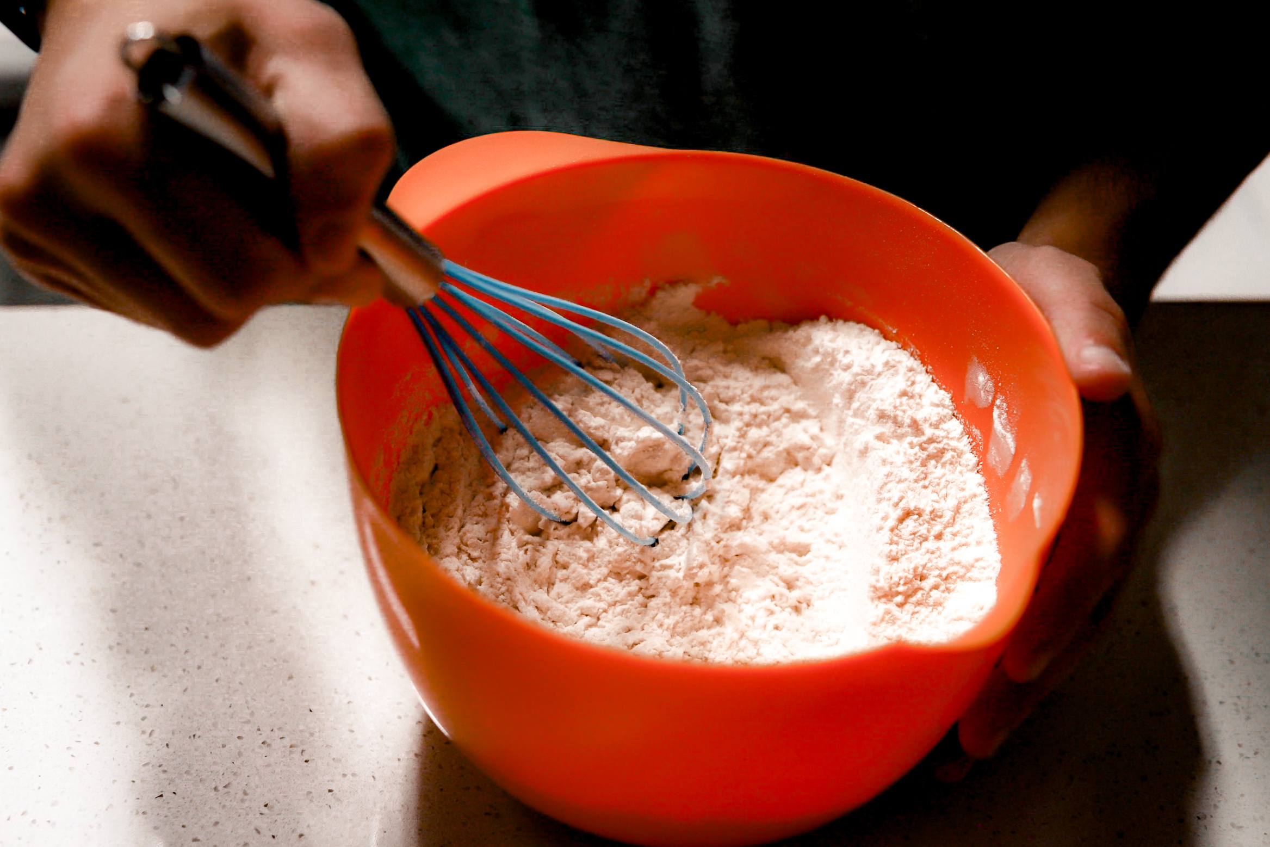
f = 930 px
The bowl rim @ (625, 151) width?
1. 21.0 cm
2. 9.7 cm
1
Estimate how far from the lens the bowl rim @ (625, 151) is.
1. 8.7 cm
2. 18.6 cm
3. 12.7 cm
4. 27.2 cm
4
